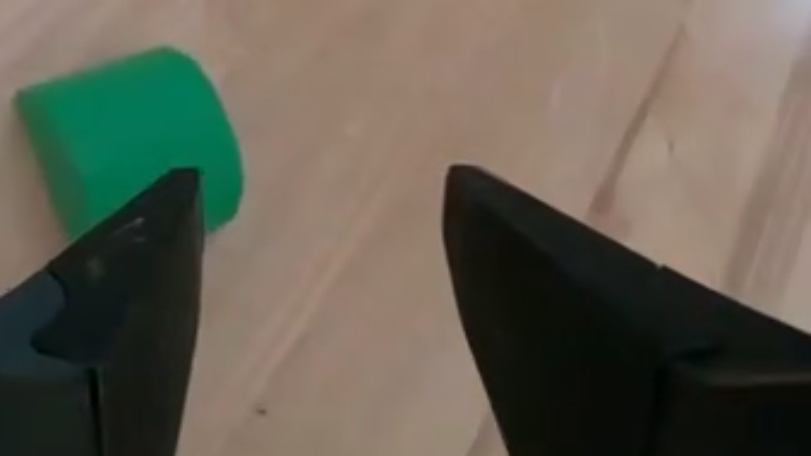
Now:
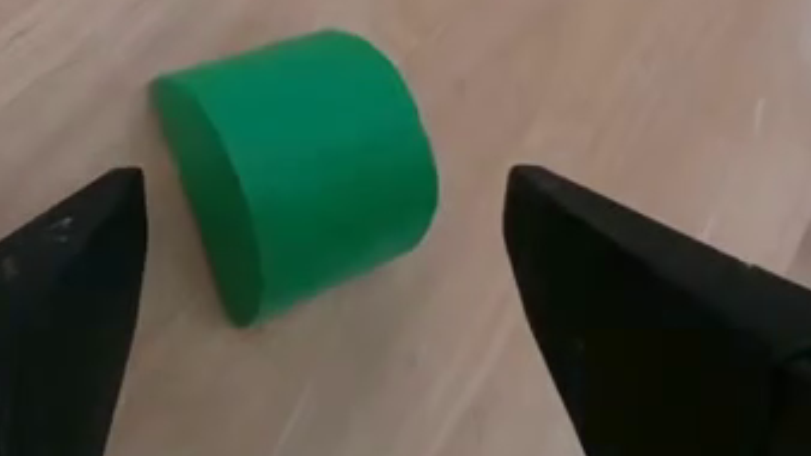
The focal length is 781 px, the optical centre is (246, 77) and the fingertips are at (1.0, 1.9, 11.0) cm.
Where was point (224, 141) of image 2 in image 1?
[71, 144]
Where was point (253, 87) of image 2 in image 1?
[91, 95]
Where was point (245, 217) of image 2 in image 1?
[85, 196]
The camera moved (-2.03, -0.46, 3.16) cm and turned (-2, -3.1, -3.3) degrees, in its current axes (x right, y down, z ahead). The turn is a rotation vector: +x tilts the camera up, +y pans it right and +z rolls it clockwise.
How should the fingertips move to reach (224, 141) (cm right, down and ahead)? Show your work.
In image 1: (71, 144)
Lens distortion: small
With the camera's turn undone = (71, 144) rotated by (2, 3.1, 3.3) degrees = (112, 107)
Disparity in x = 112 - 224 = -112 px
Pixels from centre = 112 - 246 = -134 px
Depth = (focal length * move right - pixels from centre * move ahead) / disparity = (781 * (-2.03) - (-134) * 3.16) / (-112) = (-1585.43 - (-423.44)) / (-112) = -1161.99 / (-112) = 10.4 cm
Right of the camera = (x - centre x) * depth / focal length = (224 - 246) * 10.4 / 781 = -0.3 cm
Down from the camera = (y - centre y) * depth / focal length = (141 - 77) * 10.4 / 781 = 0.9 cm
From the fingertips = (right, down, depth) - fingertips = (-0.3, 0.9, 10.4) - (1.0, 1.9, 11.0) = (-1.3, -1.0, -0.6) cm
Between the fingers? maybe
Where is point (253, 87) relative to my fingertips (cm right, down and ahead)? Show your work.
In image 1: (91, 95)
Lens distortion: small
With the camera's turn undone = (91, 95) rotated by (2, 3.1, 3.3) degrees = (134, 60)
Disparity in x = 134 - 253 = -119 px
Pixels from centre = 134 - 246 = -112 px
Depth = (focal length * move right - pixels from centre * move ahead) / disparity = (781 * (-2.03) - (-112) * 3.16) / (-119) = (-1585.43 - (-353.92)) / (-119) = -1231.51 / (-119) = 10.3 cm
Right of the camera = (x - centre x) * depth / focal length = (253 - 246) * 10.3 / 781 = 0.1 cm
Down from the camera = (y - centre y) * depth / focal length = (87 - 77) * 10.3 / 781 = 0.1 cm
From the fingertips = (right, down, depth) - fingertips = (0.1, 0.1, 10.3) - (1.0, 1.9, 11.0) = (-0.9, -1.8, -0.7) cm
Between the fingers? no
